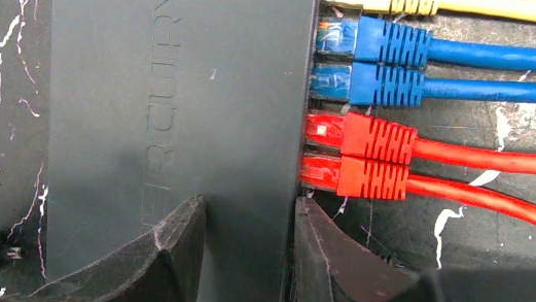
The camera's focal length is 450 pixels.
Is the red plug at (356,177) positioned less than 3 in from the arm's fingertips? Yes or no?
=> Yes.
